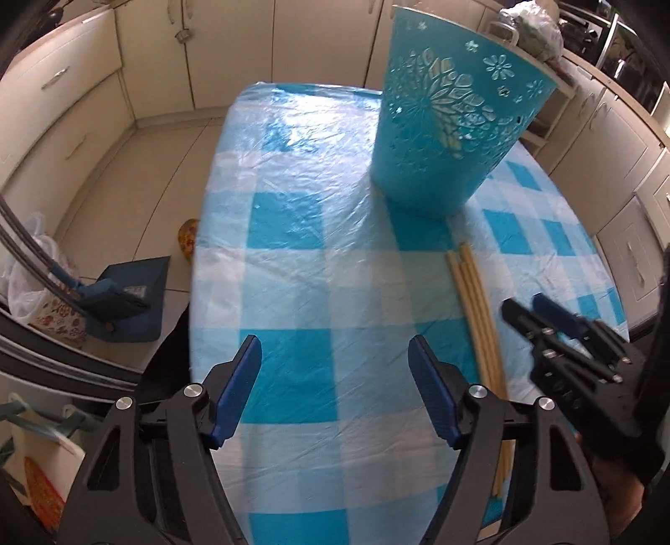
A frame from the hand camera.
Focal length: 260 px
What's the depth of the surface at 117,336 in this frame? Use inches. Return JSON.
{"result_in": 17.6}
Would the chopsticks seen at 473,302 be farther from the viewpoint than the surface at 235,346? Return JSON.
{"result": true}
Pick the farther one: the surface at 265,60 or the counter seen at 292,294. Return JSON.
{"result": "surface at 265,60"}
